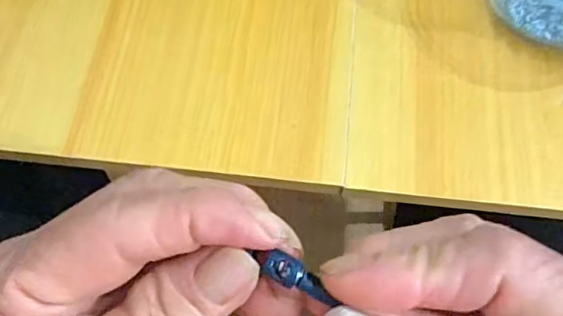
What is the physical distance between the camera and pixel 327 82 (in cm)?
33.4

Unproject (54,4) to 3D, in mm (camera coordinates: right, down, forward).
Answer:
(-153, -104, 355)

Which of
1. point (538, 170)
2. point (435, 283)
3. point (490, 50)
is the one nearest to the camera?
point (435, 283)

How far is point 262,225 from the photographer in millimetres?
131

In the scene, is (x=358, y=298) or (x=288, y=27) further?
(x=288, y=27)

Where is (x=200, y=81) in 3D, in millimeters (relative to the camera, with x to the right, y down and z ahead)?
(-52, -49, 334)

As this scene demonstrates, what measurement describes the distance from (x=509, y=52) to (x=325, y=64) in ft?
0.406

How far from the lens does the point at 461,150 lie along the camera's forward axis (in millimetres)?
316

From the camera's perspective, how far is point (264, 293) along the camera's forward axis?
0.145 metres

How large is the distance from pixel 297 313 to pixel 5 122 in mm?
255

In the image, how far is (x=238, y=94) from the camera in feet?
1.086

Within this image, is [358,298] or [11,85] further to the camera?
[11,85]

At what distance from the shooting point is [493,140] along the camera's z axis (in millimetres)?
319

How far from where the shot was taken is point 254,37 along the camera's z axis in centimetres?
35.0

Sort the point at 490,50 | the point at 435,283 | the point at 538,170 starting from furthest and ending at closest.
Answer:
the point at 490,50 > the point at 538,170 > the point at 435,283

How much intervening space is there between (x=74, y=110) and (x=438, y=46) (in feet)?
0.778

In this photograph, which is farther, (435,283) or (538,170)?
(538,170)

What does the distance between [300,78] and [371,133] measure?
59mm

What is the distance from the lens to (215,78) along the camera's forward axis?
0.335 m

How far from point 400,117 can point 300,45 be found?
82 mm

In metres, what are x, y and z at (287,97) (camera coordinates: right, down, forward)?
(0.004, -0.039, 0.330)

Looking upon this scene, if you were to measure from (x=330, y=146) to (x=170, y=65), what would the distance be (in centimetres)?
11.7

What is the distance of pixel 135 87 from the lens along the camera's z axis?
1.084 feet
